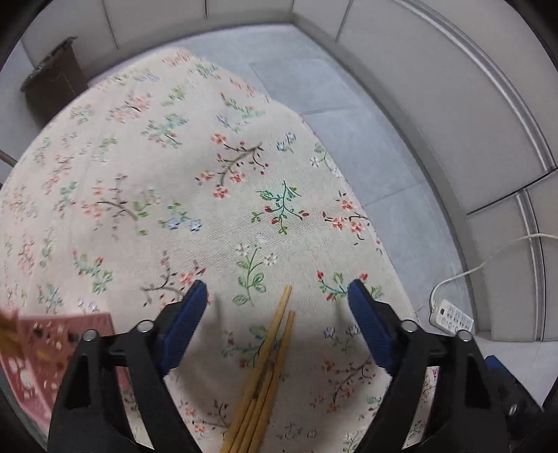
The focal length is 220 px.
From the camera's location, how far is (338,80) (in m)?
0.61

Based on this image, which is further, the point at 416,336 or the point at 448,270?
the point at 448,270

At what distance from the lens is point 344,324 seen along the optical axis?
14.7 cm

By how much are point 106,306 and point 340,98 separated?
74.4cm

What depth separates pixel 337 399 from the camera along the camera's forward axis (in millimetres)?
131

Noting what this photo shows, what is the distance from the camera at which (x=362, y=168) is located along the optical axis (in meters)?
0.51

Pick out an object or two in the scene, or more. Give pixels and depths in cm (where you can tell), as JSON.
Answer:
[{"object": "pink perforated basket", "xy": [45, 352]}, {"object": "flowered tablecloth", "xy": [181, 181], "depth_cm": 15.6}]

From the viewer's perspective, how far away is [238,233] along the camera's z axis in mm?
157

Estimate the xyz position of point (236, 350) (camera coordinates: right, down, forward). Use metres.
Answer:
(-0.031, 0.088, 0.135)

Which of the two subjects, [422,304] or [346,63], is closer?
[422,304]

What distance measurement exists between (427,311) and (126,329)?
614 millimetres

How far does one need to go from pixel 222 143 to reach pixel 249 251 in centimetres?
9.2

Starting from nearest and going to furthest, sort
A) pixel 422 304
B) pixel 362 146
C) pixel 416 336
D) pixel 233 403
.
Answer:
1. pixel 416 336
2. pixel 233 403
3. pixel 422 304
4. pixel 362 146

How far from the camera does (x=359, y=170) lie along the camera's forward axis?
0.51m

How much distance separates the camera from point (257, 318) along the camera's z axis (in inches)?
5.66

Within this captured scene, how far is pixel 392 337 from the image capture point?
0.07 metres

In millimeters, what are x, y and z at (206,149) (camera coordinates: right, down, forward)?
(-60, -65, 162)

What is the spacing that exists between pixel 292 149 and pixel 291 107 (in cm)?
44.9
